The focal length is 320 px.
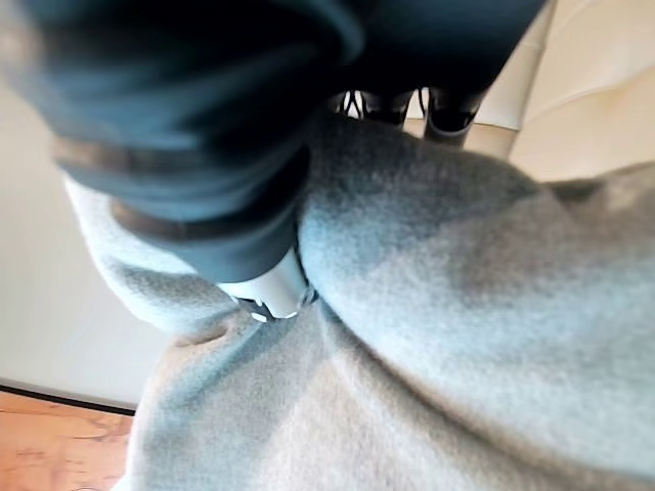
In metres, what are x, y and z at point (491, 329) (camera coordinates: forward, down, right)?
(0.081, 0.017, 0.045)

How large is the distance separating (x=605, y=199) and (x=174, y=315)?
105mm

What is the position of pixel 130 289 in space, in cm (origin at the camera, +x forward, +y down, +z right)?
(8.9, 0.8, -5.0)

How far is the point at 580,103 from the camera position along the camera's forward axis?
0.557 metres

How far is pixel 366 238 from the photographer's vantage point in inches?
3.13

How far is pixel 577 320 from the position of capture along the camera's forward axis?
0.247 ft

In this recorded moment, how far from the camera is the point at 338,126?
0.236ft

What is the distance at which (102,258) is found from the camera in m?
0.090

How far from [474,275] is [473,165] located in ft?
0.085

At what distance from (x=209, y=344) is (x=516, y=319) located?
0.090 m

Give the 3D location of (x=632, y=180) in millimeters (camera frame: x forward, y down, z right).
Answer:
(67, -17, 67)

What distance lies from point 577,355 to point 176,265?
3.94 inches

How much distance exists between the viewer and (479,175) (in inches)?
2.79

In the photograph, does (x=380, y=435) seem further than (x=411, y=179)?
Yes

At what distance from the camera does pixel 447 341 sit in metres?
0.084

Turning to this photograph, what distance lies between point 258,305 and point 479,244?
0.199 ft

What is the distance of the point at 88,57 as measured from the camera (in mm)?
47

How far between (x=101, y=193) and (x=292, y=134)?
0.042 metres

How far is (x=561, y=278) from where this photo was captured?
0.242 feet

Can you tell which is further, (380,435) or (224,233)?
(380,435)
